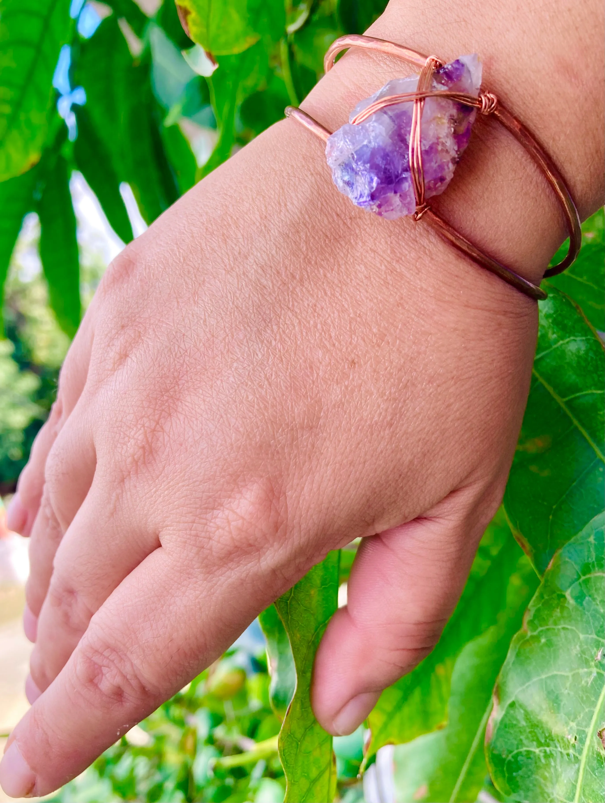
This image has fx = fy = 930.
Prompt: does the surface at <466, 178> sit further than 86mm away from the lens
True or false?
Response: true

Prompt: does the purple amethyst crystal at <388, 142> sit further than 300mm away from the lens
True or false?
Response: false

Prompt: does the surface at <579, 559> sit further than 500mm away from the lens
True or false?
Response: false

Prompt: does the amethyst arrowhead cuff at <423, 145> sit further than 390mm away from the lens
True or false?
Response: false

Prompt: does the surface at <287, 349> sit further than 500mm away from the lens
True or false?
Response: false

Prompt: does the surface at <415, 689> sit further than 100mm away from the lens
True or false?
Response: true

